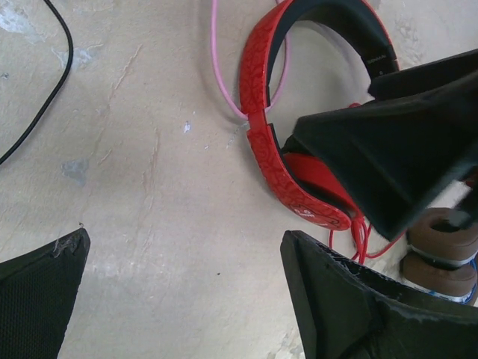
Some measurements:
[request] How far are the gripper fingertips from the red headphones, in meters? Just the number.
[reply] 0.122
